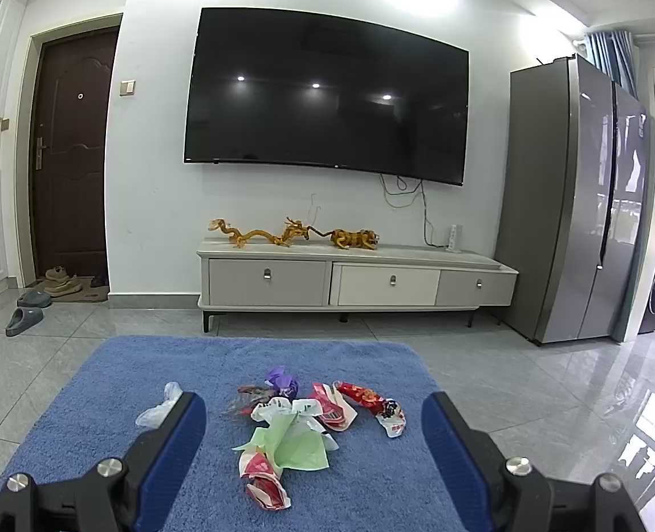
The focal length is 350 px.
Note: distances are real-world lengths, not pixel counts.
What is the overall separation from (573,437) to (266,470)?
1.331 meters

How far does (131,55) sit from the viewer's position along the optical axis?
146.7 centimetres

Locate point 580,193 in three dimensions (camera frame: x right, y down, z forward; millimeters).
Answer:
(1404, -443, 1548)

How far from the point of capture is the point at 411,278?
1.828 meters

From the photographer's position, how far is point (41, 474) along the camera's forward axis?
0.791 feet

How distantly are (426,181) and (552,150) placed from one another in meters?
0.826

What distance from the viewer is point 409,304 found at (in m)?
1.870

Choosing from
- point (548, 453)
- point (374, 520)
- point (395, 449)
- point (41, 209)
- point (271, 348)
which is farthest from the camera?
point (41, 209)

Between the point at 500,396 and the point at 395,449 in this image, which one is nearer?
the point at 395,449

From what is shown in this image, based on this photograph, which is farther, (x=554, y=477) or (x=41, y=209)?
(x=41, y=209)

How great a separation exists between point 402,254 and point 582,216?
43.45 inches

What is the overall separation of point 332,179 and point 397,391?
60.41 inches

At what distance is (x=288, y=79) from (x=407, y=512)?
1.839m

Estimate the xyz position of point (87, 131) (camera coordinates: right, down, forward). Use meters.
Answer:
(-1.742, -1.049, 2.007)

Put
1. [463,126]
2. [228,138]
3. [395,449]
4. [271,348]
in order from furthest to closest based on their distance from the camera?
[463,126] → [228,138] → [271,348] → [395,449]

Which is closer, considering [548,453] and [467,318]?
[548,453]

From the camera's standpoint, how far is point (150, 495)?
0.062 m

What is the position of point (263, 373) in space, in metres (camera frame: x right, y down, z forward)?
(-0.099, 0.167, 0.520)

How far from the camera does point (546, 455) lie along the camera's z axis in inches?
36.35

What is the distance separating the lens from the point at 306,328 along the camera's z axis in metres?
1.792

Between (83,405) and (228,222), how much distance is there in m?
1.519

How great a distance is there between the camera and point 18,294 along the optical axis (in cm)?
179.7

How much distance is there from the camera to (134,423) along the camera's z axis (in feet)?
1.208
